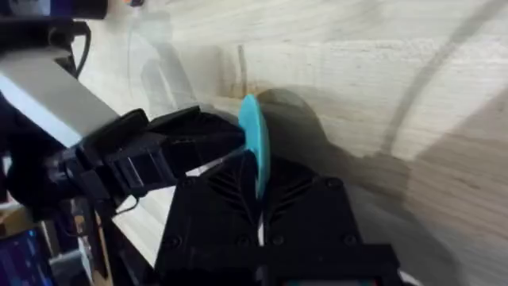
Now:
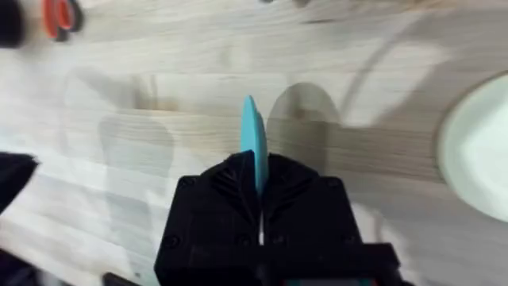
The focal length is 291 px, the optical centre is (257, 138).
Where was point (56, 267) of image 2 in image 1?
[146, 253]
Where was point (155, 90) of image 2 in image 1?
[243, 67]
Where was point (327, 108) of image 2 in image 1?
out of view
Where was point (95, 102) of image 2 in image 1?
[173, 83]
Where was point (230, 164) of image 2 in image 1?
on the gripper
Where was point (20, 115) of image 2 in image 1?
[111, 93]
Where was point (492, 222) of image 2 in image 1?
out of view
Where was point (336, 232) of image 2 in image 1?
on the gripper
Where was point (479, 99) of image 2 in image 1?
out of view
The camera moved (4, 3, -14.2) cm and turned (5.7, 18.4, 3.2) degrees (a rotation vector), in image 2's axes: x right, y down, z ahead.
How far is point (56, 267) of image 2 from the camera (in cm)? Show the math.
Same point in image 1: (146, 253)
Lens distortion: small
Corrected for the turn = (146, 253) rotated by (-5.7, -18.4, -3.2) degrees = (18, 328)
Parallax in y = 328 - 267 = 61 px
Pixels from centre = 328 - 138 = 190 px
Depth = (focal length × move down - pixels from centre × move ahead) / parallax = (291 × 3 - 190 × (-14.2)) / 61 = (873 - (-2698)) / 61 = 3571 / 61 = 58.5 cm
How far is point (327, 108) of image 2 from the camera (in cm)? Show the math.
Same point in image 1: out of view, so can't triangulate
Estimated depth ≈ 27.5 cm
